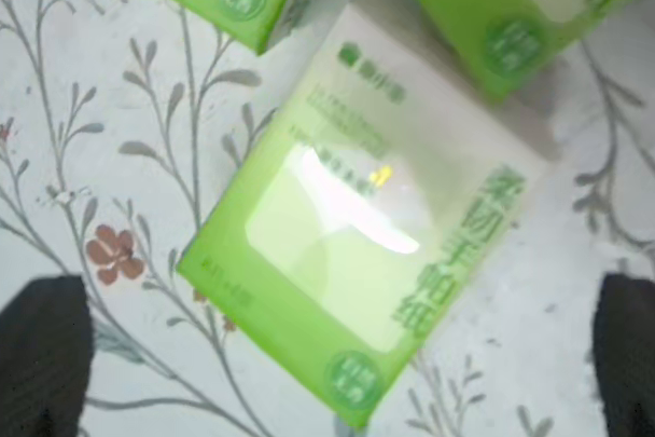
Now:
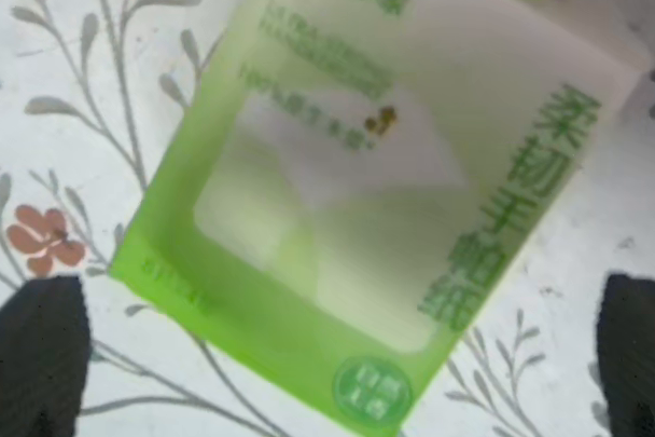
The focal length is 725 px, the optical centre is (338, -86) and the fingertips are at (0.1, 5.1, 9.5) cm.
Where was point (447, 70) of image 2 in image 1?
[428, 144]
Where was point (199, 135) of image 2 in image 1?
[256, 172]
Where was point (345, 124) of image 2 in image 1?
[356, 174]
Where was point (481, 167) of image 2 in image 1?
[443, 215]
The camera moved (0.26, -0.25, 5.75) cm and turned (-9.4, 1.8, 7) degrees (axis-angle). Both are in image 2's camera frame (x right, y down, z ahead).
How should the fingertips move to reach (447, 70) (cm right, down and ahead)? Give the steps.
Same point in image 1: (428, 144)
Lens distortion: small, but non-square pixels can throw off triangulation
Depth by eye ≈ 9.8 cm
Right of the camera = (x − centre x) × depth ÷ focal length = (447 − 338) × 9.8 ÷ 725 = 1.5 cm
Down from the camera = (y − centre y) × depth ÷ focal length = (70 − (-86)) × 9.8 ÷ 725 = 2.1 cm
From the fingertips = (right, down, depth) − fingertips = (1.5, 2.1, 9.8) − (0.1, 5.1, 9.5) = (1.4, -3.0, 0.3) cm
Between the fingers? no
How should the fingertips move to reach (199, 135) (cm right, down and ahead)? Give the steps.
Same point in image 1: (256, 172)
Lens distortion: small, but non-square pixels can throw off triangulation
Depth by eye ≈ 10.8 cm
Right of the camera ≈ -2.1 cm
Down from the camera ≈ 3.1 cm
From the fingertips = (right, down, depth) − fingertips = (-2.1, 3.1, 10.8) − (0.1, 5.1, 9.5) = (-2.2, -2.0, 1.3) cm
Between the fingers? no
